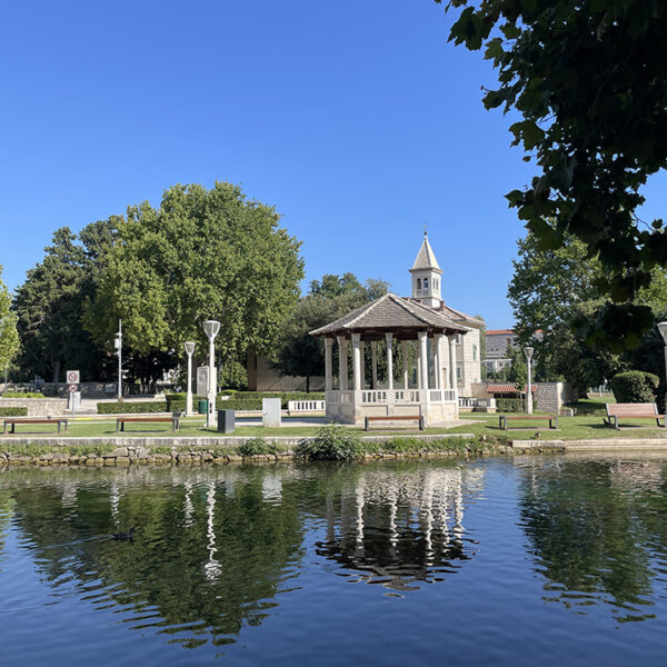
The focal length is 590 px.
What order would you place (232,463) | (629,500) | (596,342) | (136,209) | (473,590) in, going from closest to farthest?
(596,342) → (473,590) → (629,500) → (232,463) → (136,209)

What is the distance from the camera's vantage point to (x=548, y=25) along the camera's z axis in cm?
394

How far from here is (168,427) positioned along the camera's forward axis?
87.5 ft

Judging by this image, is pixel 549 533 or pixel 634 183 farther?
pixel 549 533

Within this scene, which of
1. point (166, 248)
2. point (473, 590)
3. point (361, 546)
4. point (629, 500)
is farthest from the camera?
point (166, 248)

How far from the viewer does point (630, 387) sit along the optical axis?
31.8 m

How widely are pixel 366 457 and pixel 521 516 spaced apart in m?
9.26

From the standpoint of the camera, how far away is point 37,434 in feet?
77.9

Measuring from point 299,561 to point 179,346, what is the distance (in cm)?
3925

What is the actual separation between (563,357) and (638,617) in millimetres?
35329

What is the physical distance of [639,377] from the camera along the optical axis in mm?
31641

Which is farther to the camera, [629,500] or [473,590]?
[629,500]

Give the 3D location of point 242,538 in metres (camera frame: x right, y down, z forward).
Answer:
(-1.62, 3.66, 10.45)

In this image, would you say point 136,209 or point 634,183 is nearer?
point 634,183

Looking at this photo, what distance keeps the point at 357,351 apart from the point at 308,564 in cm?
1844

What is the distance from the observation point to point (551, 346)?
43875 mm

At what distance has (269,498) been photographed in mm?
14000

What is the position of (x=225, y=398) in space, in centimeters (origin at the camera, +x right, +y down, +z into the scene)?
(-791, 475, 4275)

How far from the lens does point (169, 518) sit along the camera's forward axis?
12164mm

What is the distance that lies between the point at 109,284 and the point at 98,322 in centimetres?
560

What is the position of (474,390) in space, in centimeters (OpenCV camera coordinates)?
(1356, 552, 5647)

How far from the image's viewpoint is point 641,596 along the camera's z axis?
292 inches

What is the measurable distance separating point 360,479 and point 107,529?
7.32 metres
